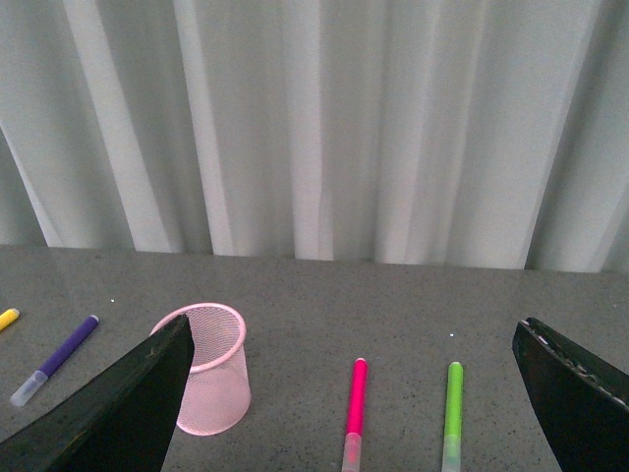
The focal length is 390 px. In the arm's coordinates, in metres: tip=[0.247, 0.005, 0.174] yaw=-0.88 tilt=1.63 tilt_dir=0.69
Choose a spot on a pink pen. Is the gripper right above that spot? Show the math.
Pink pen: at (355, 411)
Going straight down, the gripper lands: below the image
Error right in the image ≈ 0.025 m
Error up in the image ≈ 0.193 m
Image right, in the arm's axes = (cos(yaw), sin(yaw)) = (cos(-0.88), sin(-0.88)) = (0.637, -0.771)
Image up, in the arm's axes = (-sin(yaw), cos(yaw)) = (0.771, 0.637)
Move = error right × image right + error up × image up = 0.025 × (0.637, -0.771) + 0.193 × (0.771, 0.637) = (0.165, 0.104) m
New position = tip + move = (0.247, 0.005) + (0.165, 0.104) = (0.412, 0.109) m
Length of the move = √(0.165² + 0.104²) = 0.195 m
Lined up (within 0.02 m)? 0.195 ≥ 0.02, so no
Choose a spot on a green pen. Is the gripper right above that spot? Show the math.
Green pen: at (452, 414)
Going straight down, the gripper lands: below the image
Error right in the image ≈ 0.121 m
Error up in the image ≈ 0.187 m
Image right, in the arm's axes = (cos(yaw), sin(yaw)) = (cos(-0.88), sin(-0.88)) = (0.637, -0.771)
Image up, in the arm's axes = (-sin(yaw), cos(yaw)) = (0.771, 0.637)
Move = error right × image right + error up × image up = 0.121 × (0.637, -0.771) + 0.187 × (0.771, 0.637) = (0.221, 0.026) m
New position = tip + move = (0.247, 0.005) + (0.221, 0.026) = (0.468, 0.031) m
Length of the move = √(0.221² + 0.026²) = 0.223 m
Lined up (within 0.02 m)? 0.223 ≥ 0.02, so no
